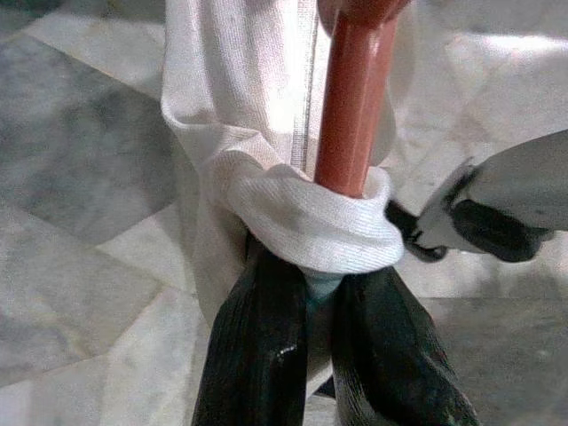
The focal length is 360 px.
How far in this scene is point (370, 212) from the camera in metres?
0.062

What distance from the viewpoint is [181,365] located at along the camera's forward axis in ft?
2.125

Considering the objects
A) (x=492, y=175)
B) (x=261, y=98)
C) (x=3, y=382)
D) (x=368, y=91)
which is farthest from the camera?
(x=3, y=382)

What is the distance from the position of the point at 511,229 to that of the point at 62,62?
2.565ft

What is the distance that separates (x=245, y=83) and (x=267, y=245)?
6.9cm

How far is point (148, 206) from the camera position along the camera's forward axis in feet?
2.180

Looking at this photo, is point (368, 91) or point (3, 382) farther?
point (3, 382)

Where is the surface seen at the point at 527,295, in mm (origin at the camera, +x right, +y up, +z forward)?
(458, -158, 683)

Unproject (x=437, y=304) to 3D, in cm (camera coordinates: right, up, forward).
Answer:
(28.2, -17.4, 67.5)

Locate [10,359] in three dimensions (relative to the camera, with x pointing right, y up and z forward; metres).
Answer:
(-0.491, -0.260, 0.633)

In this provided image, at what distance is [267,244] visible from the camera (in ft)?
0.217

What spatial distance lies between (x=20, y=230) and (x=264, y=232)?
2.481 feet

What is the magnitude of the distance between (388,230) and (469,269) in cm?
70.7

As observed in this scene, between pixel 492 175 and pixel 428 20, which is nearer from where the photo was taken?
pixel 492 175

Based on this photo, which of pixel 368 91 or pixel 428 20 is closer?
pixel 368 91

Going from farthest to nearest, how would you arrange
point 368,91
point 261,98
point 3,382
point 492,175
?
1. point 3,382
2. point 492,175
3. point 261,98
4. point 368,91

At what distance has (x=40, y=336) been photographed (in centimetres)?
63.8

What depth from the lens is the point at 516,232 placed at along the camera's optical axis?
33.2 centimetres

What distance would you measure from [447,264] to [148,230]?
1.851ft

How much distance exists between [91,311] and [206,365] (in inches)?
27.30

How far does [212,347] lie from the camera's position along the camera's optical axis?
6.2cm

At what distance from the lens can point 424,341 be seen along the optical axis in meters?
0.060

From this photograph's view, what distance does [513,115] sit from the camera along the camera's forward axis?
28.07 inches
